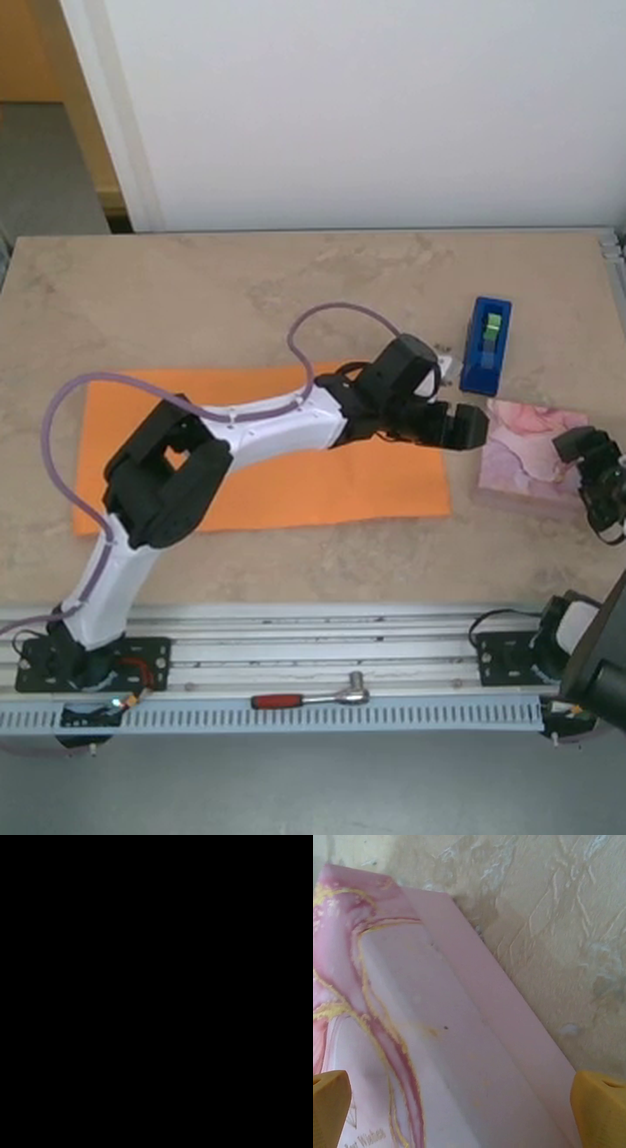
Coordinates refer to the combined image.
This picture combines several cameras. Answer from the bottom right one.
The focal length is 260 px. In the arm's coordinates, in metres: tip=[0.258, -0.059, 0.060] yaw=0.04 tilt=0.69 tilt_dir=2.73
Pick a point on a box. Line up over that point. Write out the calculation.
Box: at (435, 1031)
Going straight down, the gripper lands at: (460, 1082)
Gap right in the image ≈ -0.005 m
Gap up in the image ≈ 0.021 m
Image right, in the arm's axes = (cos(yaw), sin(yaw)) = (cos(0.04), sin(0.04)) = (0.999, 0.040)
Image up, in the arm's axes = (-sin(yaw), cos(yaw)) = (-0.040, 0.999)
Move = gap right × image right + gap up × image up = -0.005 × (0.999, 0.040) + 0.021 × (-0.040, 0.999) = (-0.006, 0.021) m
Target = tip + move = (0.258, -0.059) + (-0.006, 0.021) = (0.252, -0.038) m
Length of the move = √((-0.006)² + 0.021²) = 0.022 m
Lined up already (within 0.02 m)? 0.022 ≥ 0.02, so no
